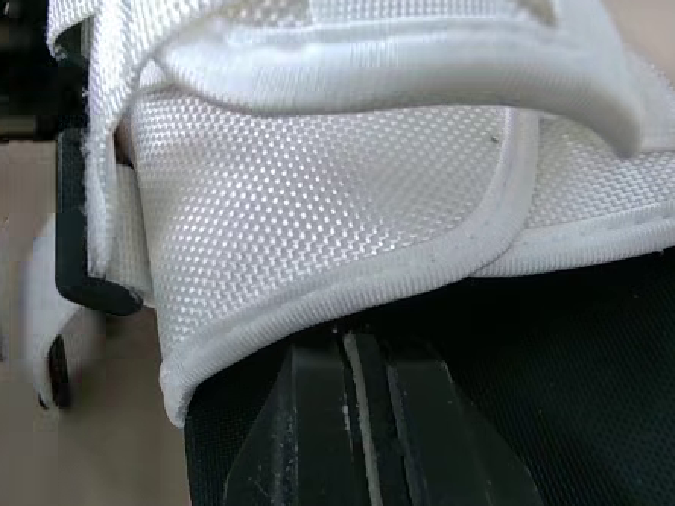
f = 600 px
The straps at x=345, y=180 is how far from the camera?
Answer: Approximately 91 mm.
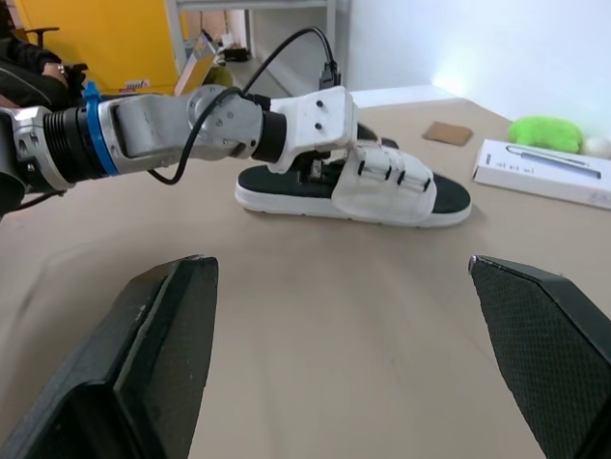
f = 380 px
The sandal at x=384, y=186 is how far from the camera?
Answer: Approximately 367 mm.
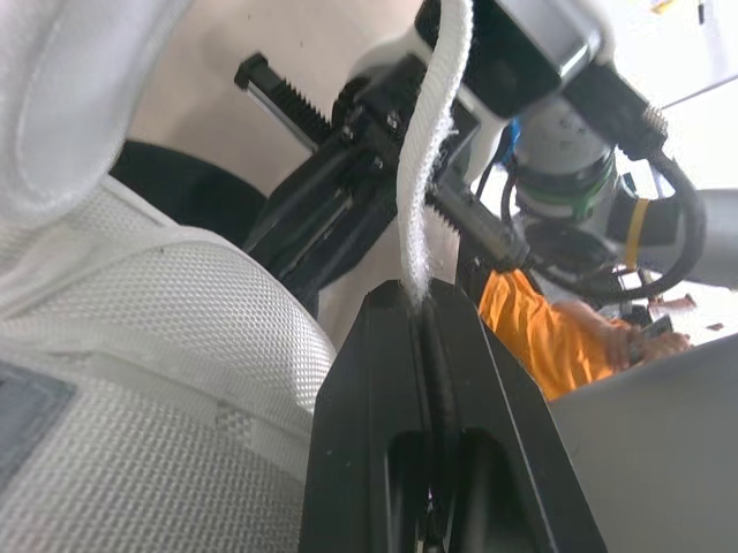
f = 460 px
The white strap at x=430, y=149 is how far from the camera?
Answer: Approximately 82 mm.
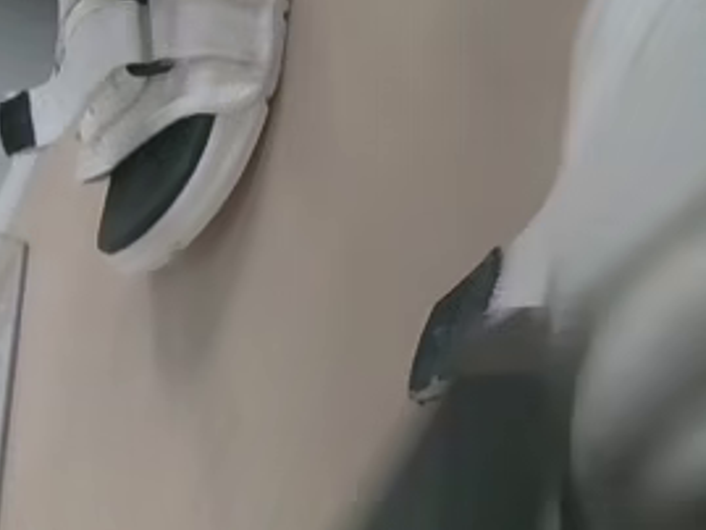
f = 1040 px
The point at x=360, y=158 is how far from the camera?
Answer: Approximately 298 mm.
